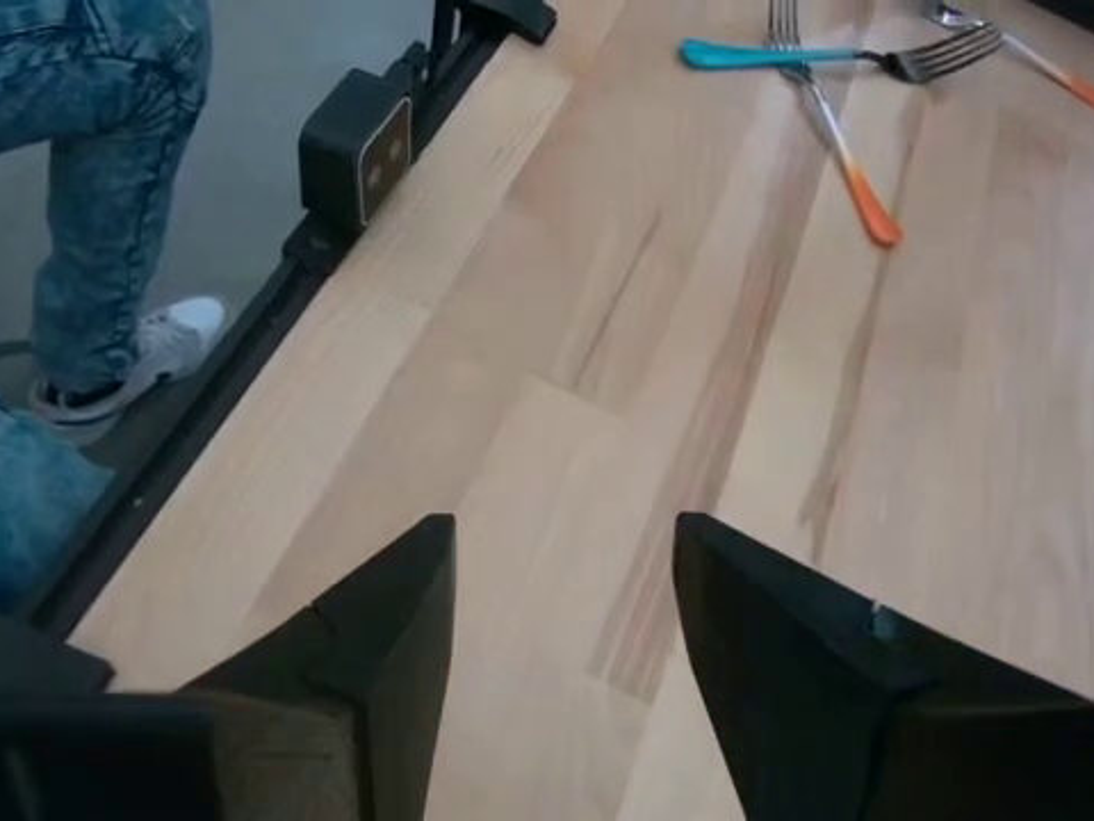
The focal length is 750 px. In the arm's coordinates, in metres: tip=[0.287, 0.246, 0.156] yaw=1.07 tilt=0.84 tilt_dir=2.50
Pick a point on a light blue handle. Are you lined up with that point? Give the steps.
Light blue handle: pixel (707, 55)
Going straight down, the gripper lands at: (455, 683)
Offset right in the picture ≈ 0.135 m
Offset up in the picture ≈ 0.338 m
Picture right, in the arm's axes = (cos(yaw), sin(yaw)) = (cos(1.07), sin(1.07)) = (0.480, 0.877)
Picture up, in the arm's axes = (-sin(yaw), cos(yaw)) = (-0.877, 0.480)
Move = offset right × picture right + offset up × picture up = 0.135 × (0.480, 0.877) + 0.338 × (-0.877, 0.480) = (-0.232, 0.281) m
Goal = tip + move = (0.287, 0.246) + (-0.232, 0.281) = (0.055, 0.527) m
Length of the move = √((-0.232)² + 0.281²) = 0.364 m
Lined up (within 0.02 m)? 0.364 ≥ 0.02, so no
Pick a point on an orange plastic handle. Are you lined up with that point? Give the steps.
Orange plastic handle: pixel (880, 224)
Going straight down, the gripper lands at: (455, 683)
Offset right in the picture ≈ 0.220 m
Offset up in the picture ≈ 0.232 m
Picture right, in the arm's axes = (cos(yaw), sin(yaw)) = (cos(1.07), sin(1.07)) = (0.480, 0.877)
Picture up, in the arm's axes = (-sin(yaw), cos(yaw)) = (-0.877, 0.480)
Move = offset right × picture right + offset up × picture up = 0.220 × (0.480, 0.877) + 0.232 × (-0.877, 0.480) = (-0.098, 0.304) m
Goal = tip + move = (0.287, 0.246) + (-0.098, 0.304) = (0.189, 0.550) m
Length of the move = √((-0.098)² + 0.304²) = 0.319 m
Lined up (within 0.02 m)? 0.319 ≥ 0.02, so no
